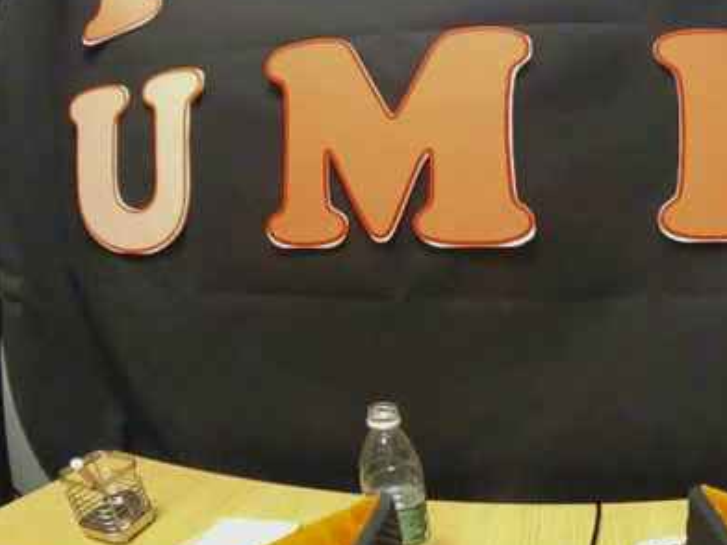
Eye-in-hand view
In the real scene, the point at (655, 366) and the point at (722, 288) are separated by 13 cm, point to point.
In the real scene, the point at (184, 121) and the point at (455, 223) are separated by 43 cm, point to point.
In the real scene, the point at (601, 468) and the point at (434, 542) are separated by 24 cm, point to point.
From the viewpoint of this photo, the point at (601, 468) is 67 cm away.
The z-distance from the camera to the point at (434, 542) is 61 cm.
